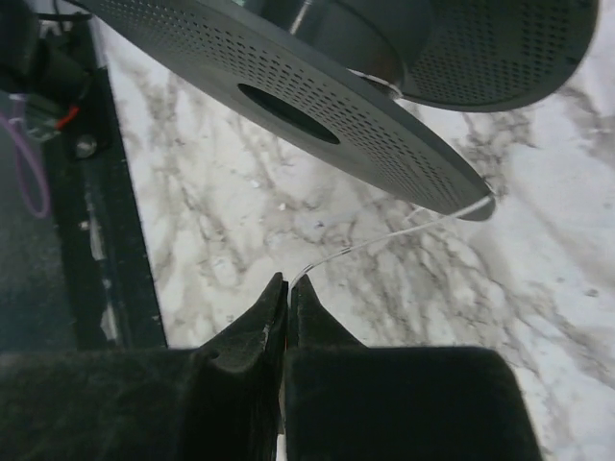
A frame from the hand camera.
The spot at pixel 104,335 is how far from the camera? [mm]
451 mm
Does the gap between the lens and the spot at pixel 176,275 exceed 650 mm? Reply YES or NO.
NO
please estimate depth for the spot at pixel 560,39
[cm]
12.8 cm
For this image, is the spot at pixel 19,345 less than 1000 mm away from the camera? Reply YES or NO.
YES
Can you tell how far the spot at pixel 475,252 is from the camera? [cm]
34.1 cm
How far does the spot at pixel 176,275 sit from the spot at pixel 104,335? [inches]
4.9 in
